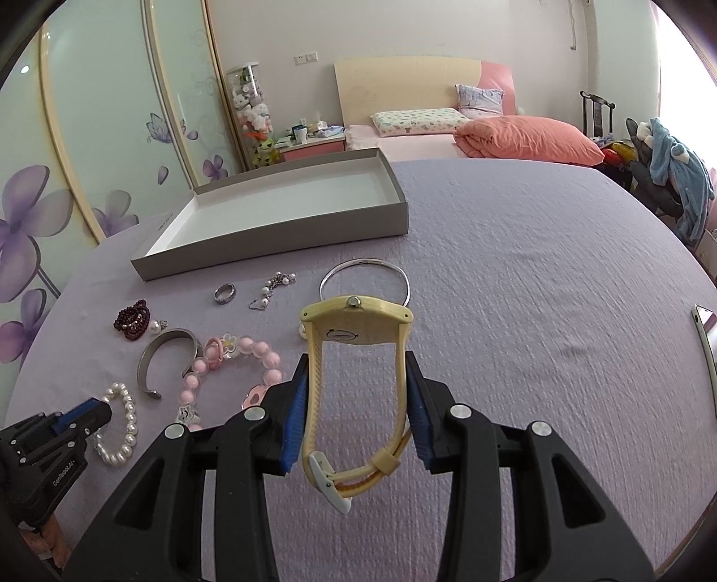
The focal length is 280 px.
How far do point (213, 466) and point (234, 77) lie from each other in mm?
2322

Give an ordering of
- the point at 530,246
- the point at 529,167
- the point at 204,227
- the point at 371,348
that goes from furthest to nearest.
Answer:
the point at 529,167 → the point at 204,227 → the point at 530,246 → the point at 371,348

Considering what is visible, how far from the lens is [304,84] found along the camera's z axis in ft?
5.492

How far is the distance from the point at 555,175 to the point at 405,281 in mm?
384

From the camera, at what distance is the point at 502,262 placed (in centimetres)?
21.7

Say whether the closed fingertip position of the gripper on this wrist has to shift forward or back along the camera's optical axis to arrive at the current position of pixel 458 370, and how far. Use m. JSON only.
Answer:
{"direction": "forward", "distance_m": 0.026}

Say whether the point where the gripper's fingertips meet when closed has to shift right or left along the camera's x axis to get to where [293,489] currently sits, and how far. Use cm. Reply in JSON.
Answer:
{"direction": "left", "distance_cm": 3.5}

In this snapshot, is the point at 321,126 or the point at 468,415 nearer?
the point at 468,415

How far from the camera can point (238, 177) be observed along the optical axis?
1.312 ft

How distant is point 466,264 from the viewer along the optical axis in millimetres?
221

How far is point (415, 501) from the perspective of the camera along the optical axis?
10.5cm

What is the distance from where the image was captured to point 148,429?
0.140m

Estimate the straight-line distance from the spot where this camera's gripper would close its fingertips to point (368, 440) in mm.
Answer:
44

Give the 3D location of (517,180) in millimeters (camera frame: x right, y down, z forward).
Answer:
(240, -166, 342)

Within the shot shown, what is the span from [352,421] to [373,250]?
0.505 ft

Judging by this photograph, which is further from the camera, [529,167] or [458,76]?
[458,76]

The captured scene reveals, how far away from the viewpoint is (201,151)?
4.515ft

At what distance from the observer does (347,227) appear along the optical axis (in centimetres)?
24.9

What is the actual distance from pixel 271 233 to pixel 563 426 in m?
0.275

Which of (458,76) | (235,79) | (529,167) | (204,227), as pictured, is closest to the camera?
(204,227)

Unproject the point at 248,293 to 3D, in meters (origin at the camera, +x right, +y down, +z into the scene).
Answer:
(-0.096, 0.002, 0.230)

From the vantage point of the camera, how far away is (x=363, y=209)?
23.7cm

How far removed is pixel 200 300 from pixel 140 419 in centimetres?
12.7

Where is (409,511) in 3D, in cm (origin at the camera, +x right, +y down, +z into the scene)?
(2.5, 10.8, 10.2)

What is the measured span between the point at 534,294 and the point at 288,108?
2269mm

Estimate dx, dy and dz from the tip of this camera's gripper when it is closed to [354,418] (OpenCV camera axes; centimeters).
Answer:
(-0.3, 3.5, 1.4)

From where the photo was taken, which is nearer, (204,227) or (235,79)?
(204,227)
